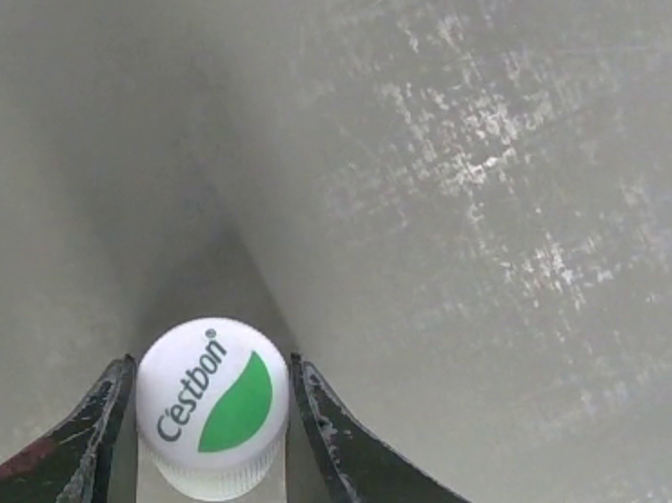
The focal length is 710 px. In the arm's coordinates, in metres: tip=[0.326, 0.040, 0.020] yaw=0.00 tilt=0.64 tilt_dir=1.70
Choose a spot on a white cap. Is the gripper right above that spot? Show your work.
White cap: pixel (215, 404)
Where the gripper would land: (219, 376)
Offset right in the image ≈ 0.002 m
Offset up in the image ≈ 0.004 m
Image right, in the arm's axes = (cos(yaw), sin(yaw)) = (cos(0.00), sin(0.00)) = (1.000, 0.000)
Image up, in the arm's axes = (-sin(yaw), cos(yaw)) = (0.000, 1.000)
Move = offset right × image right + offset up × image up = 0.002 × (1.000, 0.000) + 0.004 × (0.000, 1.000) = (0.002, 0.004) m
Target = tip + move = (0.326, 0.040) + (0.002, 0.004) = (0.328, 0.044) m
Length of the move = √(0.002² + 0.004²) = 0.004 m
Lined up (within 0.02 m)? 0.004 < 0.02, so yes
